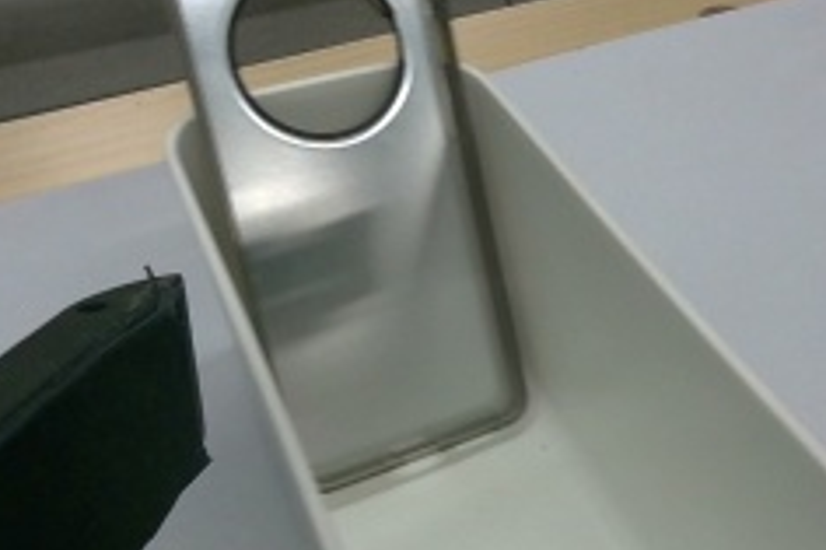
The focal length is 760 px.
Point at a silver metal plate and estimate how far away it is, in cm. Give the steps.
Position in the image: (362, 236)
Edge pixels: (233, 216), (465, 166)
Size in the image = sqrt((465 - 233)^2 + (216 - 166)^2) = 237 px
Real size ≈ 7.2 cm
Distance from the camera = focal length * real size / size in the image = 760 * 7.2 / 237 = 23.1 cm
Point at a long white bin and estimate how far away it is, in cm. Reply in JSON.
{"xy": [645, 530], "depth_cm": 22.2}
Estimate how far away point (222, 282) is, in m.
0.17
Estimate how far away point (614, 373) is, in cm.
21.1
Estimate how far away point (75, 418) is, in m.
0.07
